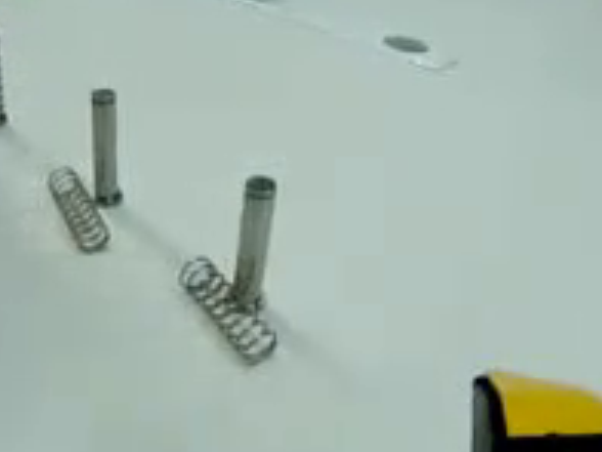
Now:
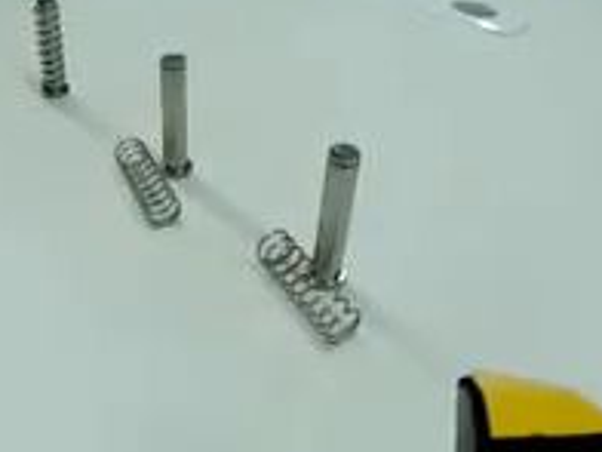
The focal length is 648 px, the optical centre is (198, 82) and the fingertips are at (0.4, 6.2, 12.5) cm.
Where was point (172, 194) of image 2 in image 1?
[102, 222]
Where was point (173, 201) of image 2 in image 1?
[102, 229]
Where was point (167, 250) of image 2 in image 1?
[96, 275]
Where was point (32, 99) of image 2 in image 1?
out of view
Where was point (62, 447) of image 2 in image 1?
out of view
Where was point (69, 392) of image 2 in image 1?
[3, 406]
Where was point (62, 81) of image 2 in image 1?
[1, 111]
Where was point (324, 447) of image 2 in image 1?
out of view
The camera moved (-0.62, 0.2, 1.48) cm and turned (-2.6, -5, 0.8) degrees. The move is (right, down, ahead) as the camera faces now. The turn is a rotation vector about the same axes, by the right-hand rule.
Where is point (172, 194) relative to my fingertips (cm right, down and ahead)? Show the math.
Match in image 1: (102, 222)
Lens distortion: too large to triangulate
Depth by eye: about 27.2 cm
Right of the camera = (x - centre x) * depth / focal length = (172 - 198) * 27.2 / 648 = -1.1 cm
Down from the camera = (y - centre y) * depth / focal length = (194 - 82) * 27.2 / 648 = 4.7 cm
Offset = (right, down, depth) - fingertips = (-1.1, 4.7, 27.2) - (0.4, 6.2, 12.5) = (-1.5, -1.5, 14.7) cm
Between the fingers? no
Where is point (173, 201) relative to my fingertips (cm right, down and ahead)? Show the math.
Match in image 1: (102, 229)
Lens distortion: too large to triangulate
Depth by eye: about 26.9 cm
Right of the camera = (x - centre x) * depth / focal length = (173 - 198) * 26.9 / 648 = -1.0 cm
Down from the camera = (y - centre y) * depth / focal length = (201 - 82) * 26.9 / 648 = 4.9 cm
Offset = (right, down, depth) - fingertips = (-1.0, 4.9, 26.9) - (0.4, 6.2, 12.5) = (-1.4, -1.3, 14.4) cm
Between the fingers? no
